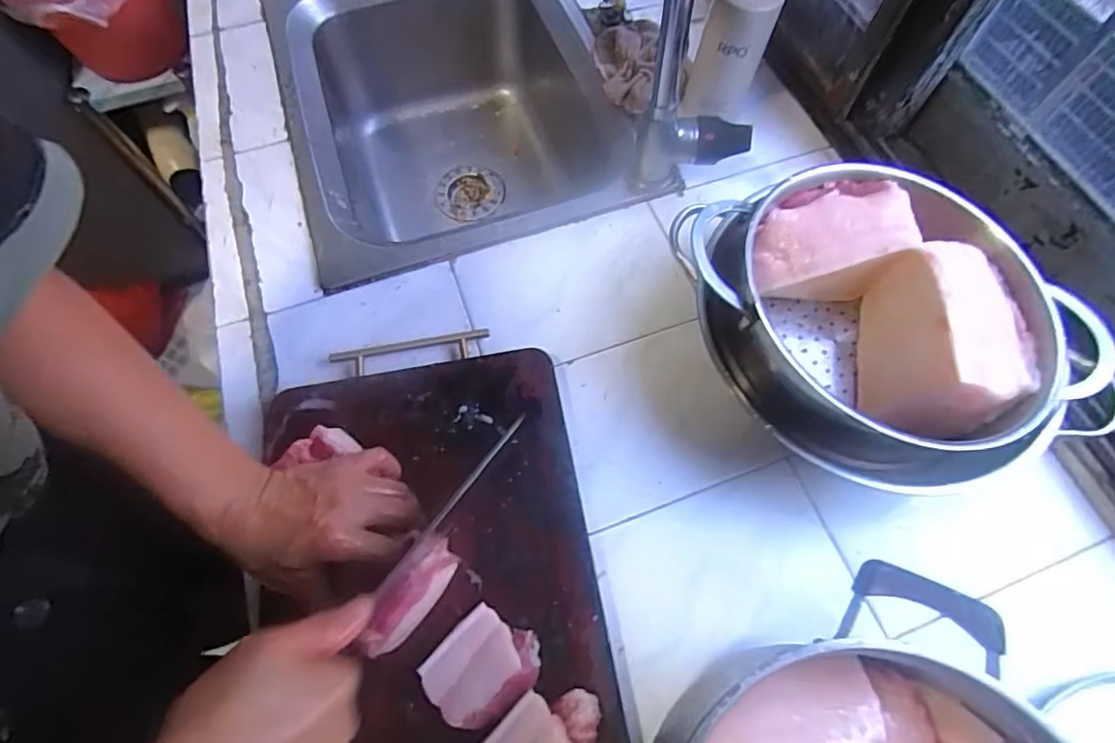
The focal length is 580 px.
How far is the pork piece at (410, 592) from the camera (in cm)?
41.3
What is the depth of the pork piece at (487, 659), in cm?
41.0
